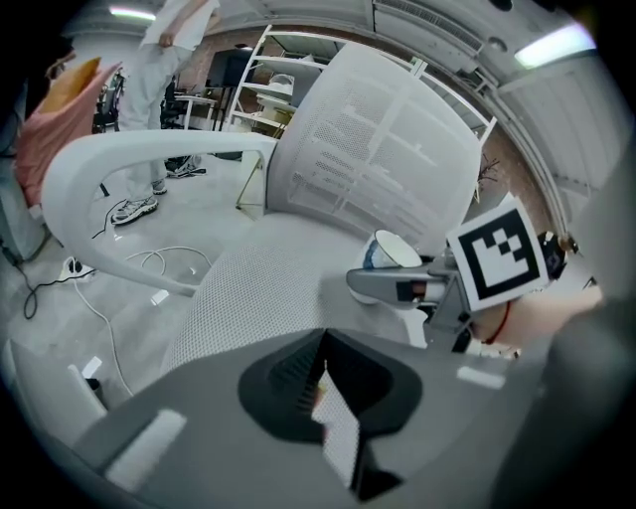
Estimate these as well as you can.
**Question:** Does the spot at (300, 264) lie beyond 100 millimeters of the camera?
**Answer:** Yes.

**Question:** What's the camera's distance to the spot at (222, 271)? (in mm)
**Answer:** 160

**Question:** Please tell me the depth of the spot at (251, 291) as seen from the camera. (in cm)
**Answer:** 16.2

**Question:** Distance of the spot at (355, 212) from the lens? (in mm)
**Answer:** 339

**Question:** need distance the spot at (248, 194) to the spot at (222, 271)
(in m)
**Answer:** 1.159

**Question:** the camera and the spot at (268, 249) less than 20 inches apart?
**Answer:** Yes.

